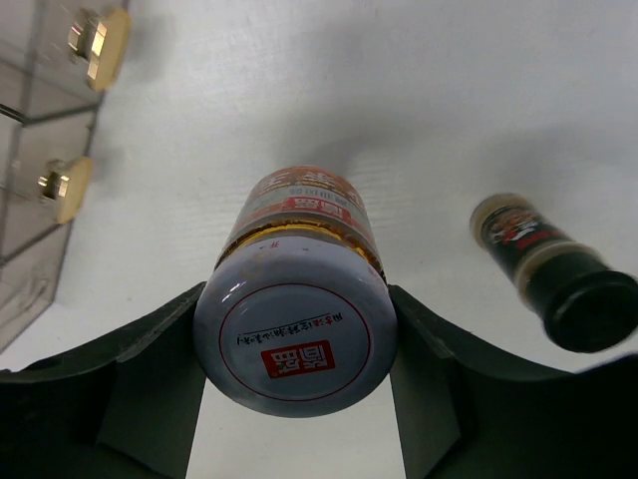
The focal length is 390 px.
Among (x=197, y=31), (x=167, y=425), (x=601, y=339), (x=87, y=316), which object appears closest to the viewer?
(x=167, y=425)

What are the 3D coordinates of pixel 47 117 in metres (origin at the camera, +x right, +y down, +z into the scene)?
(-0.126, -0.061, 0.182)

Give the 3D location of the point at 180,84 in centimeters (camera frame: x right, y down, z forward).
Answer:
(-7.6, -9.2, 22.0)

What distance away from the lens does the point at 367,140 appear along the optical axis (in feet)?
0.758

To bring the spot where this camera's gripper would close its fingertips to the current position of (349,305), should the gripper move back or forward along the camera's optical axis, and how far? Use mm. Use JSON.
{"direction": "back", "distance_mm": 43}

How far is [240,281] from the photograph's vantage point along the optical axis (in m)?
0.106

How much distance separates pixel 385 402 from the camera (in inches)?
12.78

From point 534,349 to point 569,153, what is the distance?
0.496ft

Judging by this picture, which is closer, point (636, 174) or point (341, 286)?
point (341, 286)

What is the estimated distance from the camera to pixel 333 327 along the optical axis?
110mm

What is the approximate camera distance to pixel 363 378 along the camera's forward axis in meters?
0.117

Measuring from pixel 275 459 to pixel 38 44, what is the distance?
1.167ft

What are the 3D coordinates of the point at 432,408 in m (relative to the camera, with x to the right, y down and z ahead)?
(0.025, 0.035, 0.084)

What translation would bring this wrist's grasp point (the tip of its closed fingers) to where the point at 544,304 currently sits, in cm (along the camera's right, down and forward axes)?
(10.5, 0.8, 1.7)

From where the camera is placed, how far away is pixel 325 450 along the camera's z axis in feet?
1.160

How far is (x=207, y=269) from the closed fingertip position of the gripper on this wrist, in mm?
142

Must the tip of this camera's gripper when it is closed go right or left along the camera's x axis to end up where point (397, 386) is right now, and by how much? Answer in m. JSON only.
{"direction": "right", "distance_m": 0.031}

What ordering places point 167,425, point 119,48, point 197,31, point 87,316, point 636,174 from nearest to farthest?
point 167,425 → point 119,48 → point 197,31 → point 636,174 → point 87,316

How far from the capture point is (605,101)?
0.218 meters

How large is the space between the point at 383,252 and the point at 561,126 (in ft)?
0.422

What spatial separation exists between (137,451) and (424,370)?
0.215 feet

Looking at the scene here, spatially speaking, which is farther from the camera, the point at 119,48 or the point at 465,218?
the point at 465,218

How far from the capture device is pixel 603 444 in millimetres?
39

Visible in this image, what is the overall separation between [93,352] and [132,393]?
1.2cm

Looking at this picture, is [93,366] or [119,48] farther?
[119,48]

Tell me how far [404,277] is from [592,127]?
0.143 m

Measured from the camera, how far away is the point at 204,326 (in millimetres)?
111
